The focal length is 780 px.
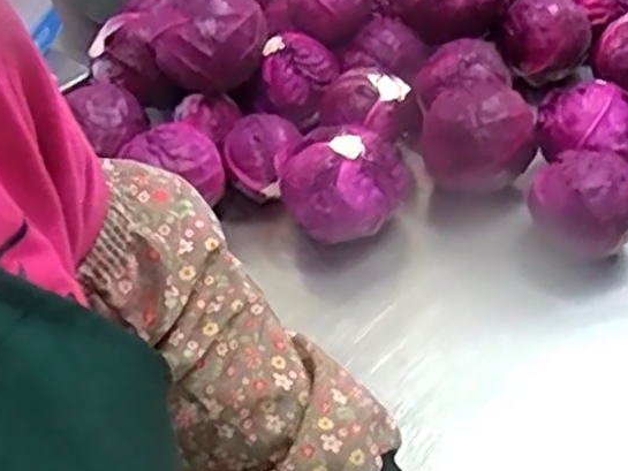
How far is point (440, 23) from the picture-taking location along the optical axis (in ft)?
3.606

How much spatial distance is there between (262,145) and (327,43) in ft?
0.682

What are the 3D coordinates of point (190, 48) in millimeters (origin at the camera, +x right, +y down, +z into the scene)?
(-141, -215, 901)

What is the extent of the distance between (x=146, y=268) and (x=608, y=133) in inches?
24.00

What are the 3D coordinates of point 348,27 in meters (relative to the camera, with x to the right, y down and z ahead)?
(0.046, -0.274, 1.014)

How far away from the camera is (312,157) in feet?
2.692

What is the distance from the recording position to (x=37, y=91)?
11.03 inches

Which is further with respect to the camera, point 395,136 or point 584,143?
point 395,136

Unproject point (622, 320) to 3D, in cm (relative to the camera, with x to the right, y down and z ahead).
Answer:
(30.5, 8.4, 75.3)

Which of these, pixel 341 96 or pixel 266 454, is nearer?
pixel 266 454

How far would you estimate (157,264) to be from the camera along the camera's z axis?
1.304ft

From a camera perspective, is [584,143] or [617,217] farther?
[584,143]

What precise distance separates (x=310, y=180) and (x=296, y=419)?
0.404 metres

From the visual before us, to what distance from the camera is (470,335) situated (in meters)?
0.758

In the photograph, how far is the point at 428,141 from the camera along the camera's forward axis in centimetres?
86.6

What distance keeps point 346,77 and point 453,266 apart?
0.264 metres

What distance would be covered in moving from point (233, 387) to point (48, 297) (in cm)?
19.8

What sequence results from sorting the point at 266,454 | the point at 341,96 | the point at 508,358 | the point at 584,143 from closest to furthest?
the point at 266,454
the point at 508,358
the point at 584,143
the point at 341,96

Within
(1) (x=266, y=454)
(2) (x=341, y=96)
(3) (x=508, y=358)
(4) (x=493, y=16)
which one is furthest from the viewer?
(4) (x=493, y=16)

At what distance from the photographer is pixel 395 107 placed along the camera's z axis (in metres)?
0.924

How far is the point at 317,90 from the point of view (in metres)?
1.000

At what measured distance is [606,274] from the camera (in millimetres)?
800

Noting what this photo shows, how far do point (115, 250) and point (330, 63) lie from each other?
2.226 ft
